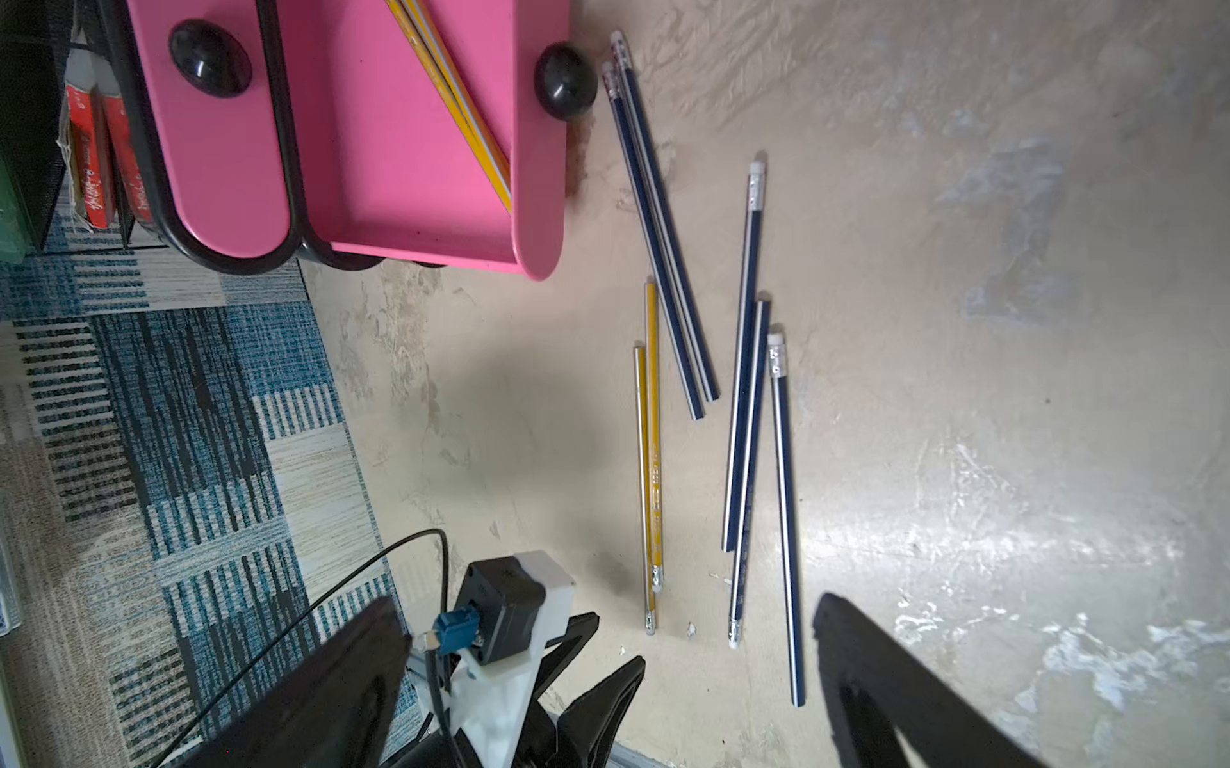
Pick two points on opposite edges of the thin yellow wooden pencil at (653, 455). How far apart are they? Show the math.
True size ≈ 19.3 cm
Edges: (650, 280), (657, 591)
Size in the image = √((657 − 650)² + (591 − 280)²) = 311 px
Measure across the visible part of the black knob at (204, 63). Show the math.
True size ≈ 2.9 cm
Edges: (188, 80), (232, 36)
Size in the image = √((232 − 188)² + (80 − 36)²) = 62 px
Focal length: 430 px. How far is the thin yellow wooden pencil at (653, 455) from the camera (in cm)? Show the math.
Depth = focal length × true size / size in the image = 430 × 19.3 / 311 = 26.7 cm
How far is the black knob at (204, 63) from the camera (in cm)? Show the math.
Depth = focal length × true size / size in the image = 430 × 2.9 / 62 = 20.1 cm
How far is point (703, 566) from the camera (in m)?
0.269
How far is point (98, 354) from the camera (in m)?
0.587
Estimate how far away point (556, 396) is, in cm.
33.2
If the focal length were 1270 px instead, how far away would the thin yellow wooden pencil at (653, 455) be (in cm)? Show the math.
Depth = focal length × true size / size in the image = 1270 × 19.3 / 311 = 78.8 cm
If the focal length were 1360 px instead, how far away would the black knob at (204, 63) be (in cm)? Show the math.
Depth = focal length × true size / size in the image = 1360 × 2.9 / 62 = 63.6 cm
